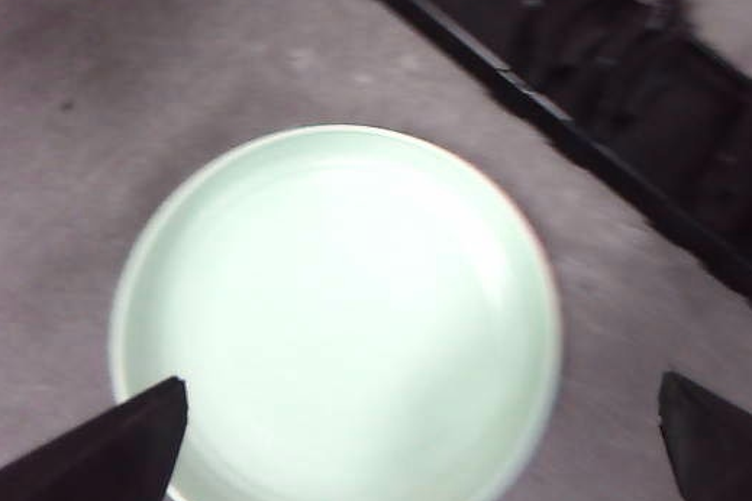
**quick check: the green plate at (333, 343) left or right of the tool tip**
left

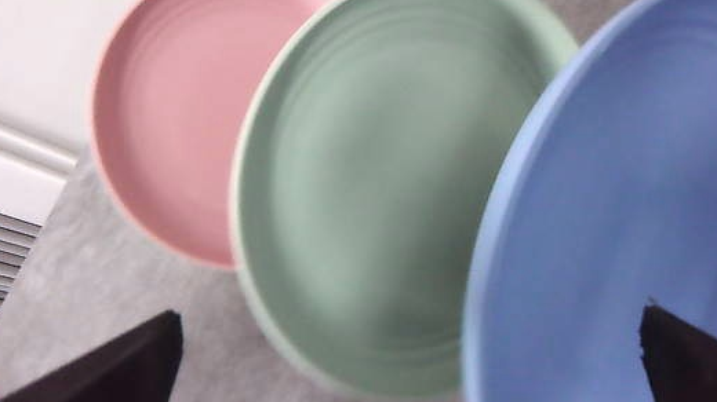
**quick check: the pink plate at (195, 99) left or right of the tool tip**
left

